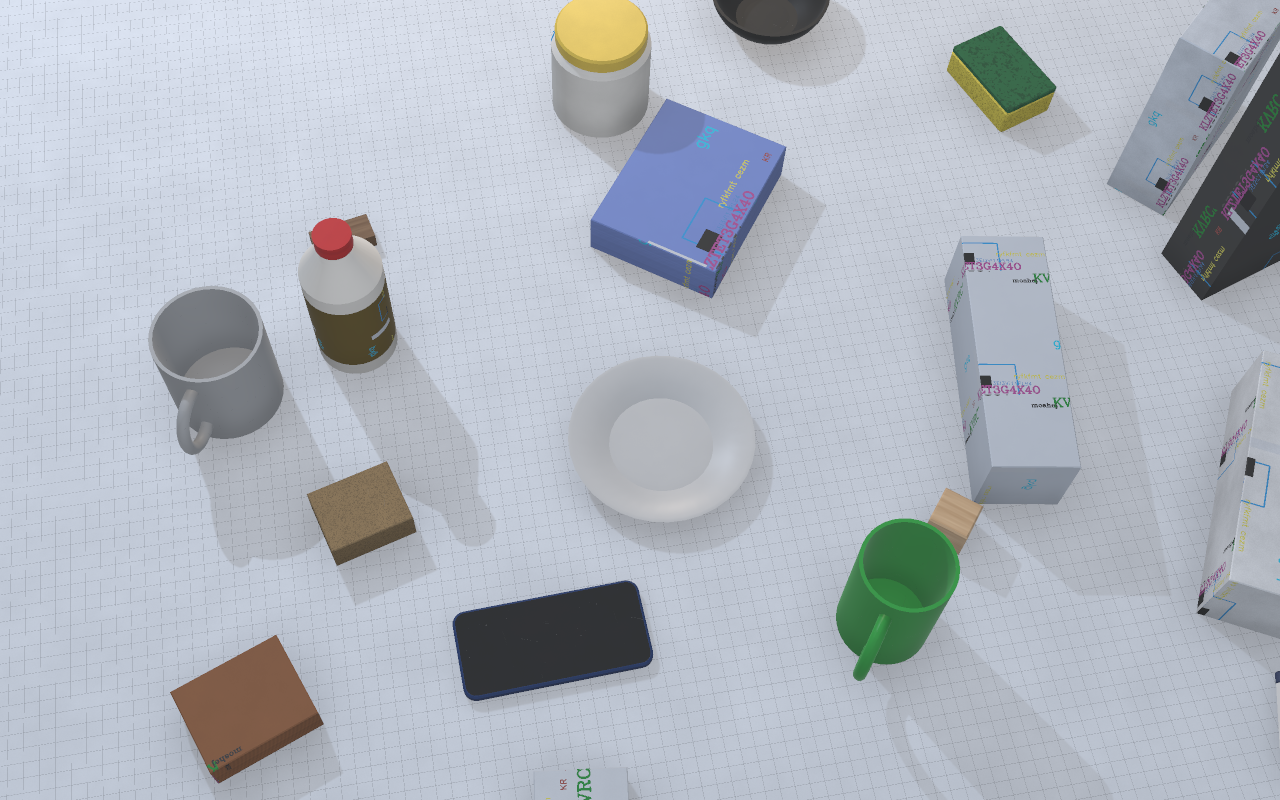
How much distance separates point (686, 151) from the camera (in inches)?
52.63

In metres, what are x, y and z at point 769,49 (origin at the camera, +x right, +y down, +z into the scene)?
(0.124, -0.336, 1.452)

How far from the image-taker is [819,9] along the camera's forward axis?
144.6 cm

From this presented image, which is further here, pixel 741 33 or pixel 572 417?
pixel 741 33

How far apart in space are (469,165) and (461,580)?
15.89 inches

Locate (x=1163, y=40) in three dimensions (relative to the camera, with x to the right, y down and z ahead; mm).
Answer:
(510, -350, 1474)

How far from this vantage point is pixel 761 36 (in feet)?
4.631

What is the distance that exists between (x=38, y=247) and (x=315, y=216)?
23.9 centimetres

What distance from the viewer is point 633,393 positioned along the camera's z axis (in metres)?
1.256

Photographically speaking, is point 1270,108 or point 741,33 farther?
point 741,33

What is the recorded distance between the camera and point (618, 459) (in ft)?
4.037

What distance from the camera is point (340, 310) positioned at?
1.179 m

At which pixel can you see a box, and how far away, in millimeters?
[362,513], 1173 millimeters

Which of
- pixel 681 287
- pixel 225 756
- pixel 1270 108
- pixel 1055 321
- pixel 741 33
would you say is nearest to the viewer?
pixel 225 756

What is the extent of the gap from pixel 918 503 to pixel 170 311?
2.018 ft

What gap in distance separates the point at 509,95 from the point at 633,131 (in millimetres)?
123

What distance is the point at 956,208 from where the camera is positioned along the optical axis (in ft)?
4.489

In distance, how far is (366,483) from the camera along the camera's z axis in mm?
1186
